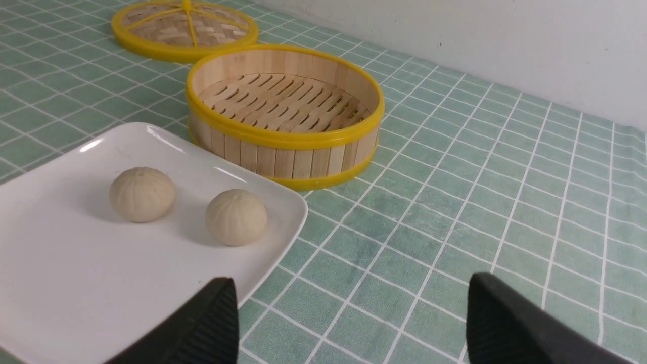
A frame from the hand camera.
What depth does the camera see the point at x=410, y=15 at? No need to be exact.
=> 0.79 m.
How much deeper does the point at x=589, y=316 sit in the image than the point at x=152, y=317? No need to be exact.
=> 0.06 m.
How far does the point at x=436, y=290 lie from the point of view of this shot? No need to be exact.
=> 0.40 m.
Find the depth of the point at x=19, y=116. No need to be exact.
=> 0.53 m.
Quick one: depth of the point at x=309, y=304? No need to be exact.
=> 0.37 m.
